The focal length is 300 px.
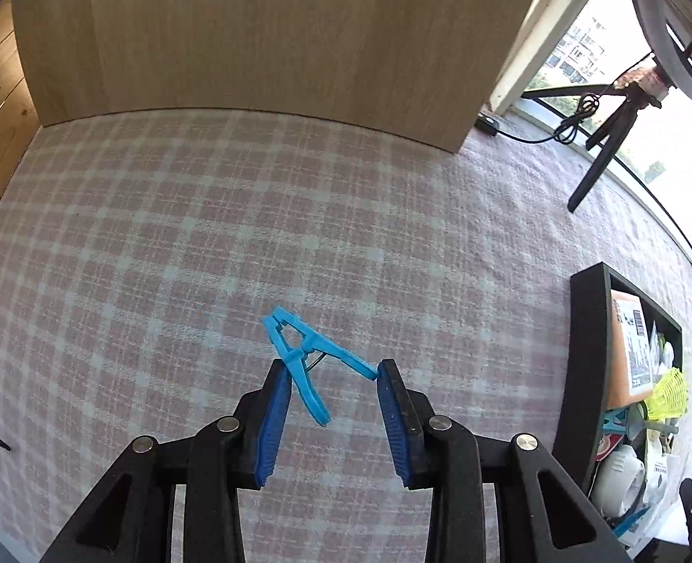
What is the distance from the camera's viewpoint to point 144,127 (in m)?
0.208

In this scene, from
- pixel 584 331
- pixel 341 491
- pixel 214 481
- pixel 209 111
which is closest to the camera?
pixel 214 481

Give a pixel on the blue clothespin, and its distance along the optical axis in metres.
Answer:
(296,359), 0.113 metres

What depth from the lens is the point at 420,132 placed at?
0.772 feet

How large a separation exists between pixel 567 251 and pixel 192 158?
0.362 meters

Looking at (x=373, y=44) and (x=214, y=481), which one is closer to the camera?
(x=214, y=481)

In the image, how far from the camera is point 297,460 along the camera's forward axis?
155mm

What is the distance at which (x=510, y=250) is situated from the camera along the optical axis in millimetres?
226

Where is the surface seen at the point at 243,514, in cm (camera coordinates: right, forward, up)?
(-6.4, 13.7, -14.8)

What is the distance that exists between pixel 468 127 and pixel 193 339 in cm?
27.2

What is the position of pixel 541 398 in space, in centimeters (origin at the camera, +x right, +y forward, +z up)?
(16.3, 19.2, -9.4)

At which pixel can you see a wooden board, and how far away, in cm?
(263,42), 17.0 cm

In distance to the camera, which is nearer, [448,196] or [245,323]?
[245,323]

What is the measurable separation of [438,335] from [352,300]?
6.4 cm

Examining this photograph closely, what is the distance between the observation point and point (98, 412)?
0.449ft

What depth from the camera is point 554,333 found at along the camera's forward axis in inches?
8.32

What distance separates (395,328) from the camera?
0.190 meters

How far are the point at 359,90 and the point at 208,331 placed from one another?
0.706 ft

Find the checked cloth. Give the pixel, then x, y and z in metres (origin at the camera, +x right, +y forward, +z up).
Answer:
[187,234], at (-0.111, 0.185, 0.034)

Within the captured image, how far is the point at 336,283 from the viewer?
192mm
